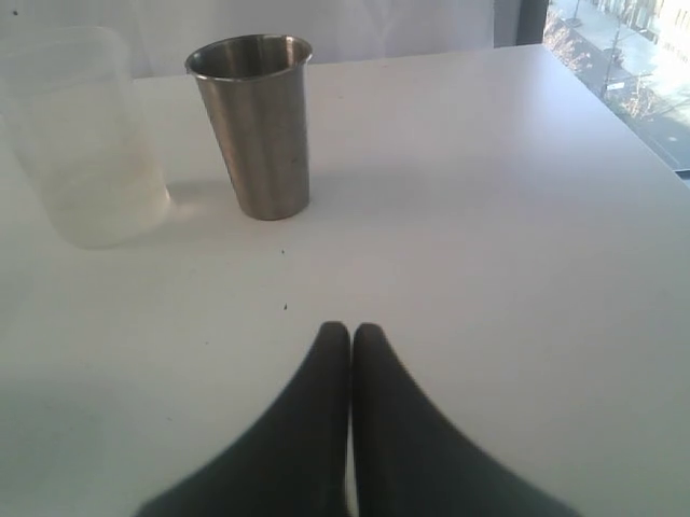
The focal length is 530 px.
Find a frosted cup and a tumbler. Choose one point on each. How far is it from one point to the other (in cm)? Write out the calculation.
Frosted cup: pixel (85, 135), depth ≈ 37.0 cm
Tumbler: pixel (253, 124), depth ≈ 36.7 cm
Offset in the image plane ≈ 11.6 cm
Depth offset = 37.0 - 36.7 = 0.3 cm
Straight-line distance = √(offset in the image plane² + depth offset²) = √(11.6² + 0.3²) = 11.6 cm
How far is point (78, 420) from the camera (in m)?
0.291
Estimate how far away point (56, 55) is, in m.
0.350
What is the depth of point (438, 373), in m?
0.295
